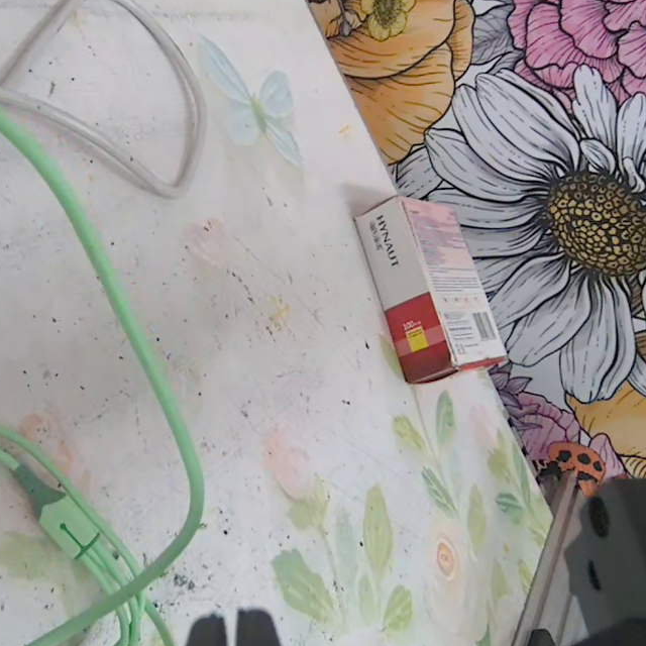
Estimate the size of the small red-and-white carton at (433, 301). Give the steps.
Real size ≈ 13.2 cm
Edge pixels: (399, 197), (457, 371)
Size in pixels = √((457 − 399)² + (371 − 197)²) = 183 px
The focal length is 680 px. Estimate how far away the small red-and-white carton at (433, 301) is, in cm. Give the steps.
Distance from the camera = focal length × real size / size in pixels = 680 × 13.2 / 183 = 49.0 cm
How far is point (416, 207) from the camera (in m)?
0.554
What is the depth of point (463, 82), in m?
0.684
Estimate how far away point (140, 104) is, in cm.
41.7
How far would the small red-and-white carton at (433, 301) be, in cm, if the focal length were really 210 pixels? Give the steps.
Distance from the camera = focal length × real size / size in pixels = 210 × 13.2 / 183 = 15.1 cm
